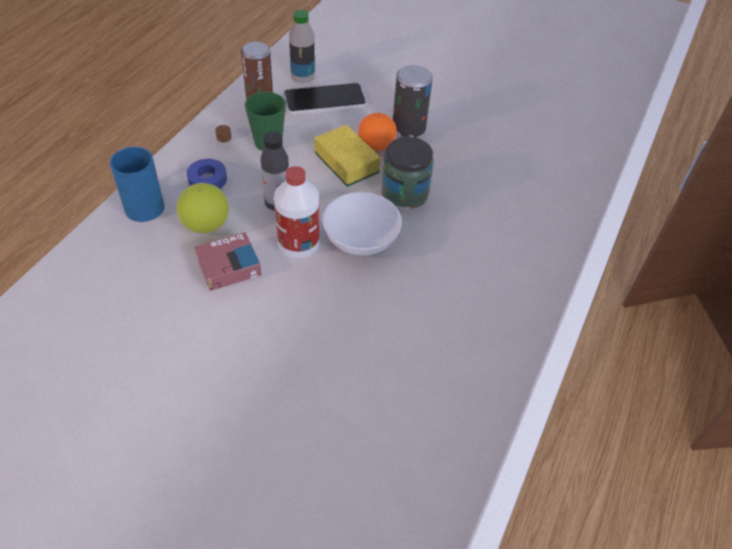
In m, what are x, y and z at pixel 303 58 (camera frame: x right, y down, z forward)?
(-0.123, -0.426, 1.401)

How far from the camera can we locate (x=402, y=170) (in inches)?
45.65

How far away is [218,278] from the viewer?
42.59 inches

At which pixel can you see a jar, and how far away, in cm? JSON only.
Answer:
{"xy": [407, 172], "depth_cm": 116.2}

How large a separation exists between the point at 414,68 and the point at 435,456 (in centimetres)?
70.5

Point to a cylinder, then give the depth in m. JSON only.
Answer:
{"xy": [223, 134], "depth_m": 1.304}

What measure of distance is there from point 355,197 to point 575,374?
1198mm

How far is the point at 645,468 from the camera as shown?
192.4cm

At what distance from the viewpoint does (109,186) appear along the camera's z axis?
2.54 m

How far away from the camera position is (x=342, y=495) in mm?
897

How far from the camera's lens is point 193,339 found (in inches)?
40.88

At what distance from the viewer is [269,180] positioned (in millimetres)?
1160

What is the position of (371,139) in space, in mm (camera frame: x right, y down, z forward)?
(9, -243, 1280)

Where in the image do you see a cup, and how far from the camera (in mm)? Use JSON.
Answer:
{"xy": [264, 108], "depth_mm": 1299}

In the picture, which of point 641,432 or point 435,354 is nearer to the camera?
point 435,354

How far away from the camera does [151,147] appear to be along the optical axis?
2675 mm

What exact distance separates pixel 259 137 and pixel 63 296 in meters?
0.43

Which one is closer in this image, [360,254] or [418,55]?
[360,254]

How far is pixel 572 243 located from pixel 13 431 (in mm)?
887

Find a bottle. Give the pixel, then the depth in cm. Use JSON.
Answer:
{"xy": [297, 214], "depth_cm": 107.0}

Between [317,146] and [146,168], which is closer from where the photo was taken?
[146,168]
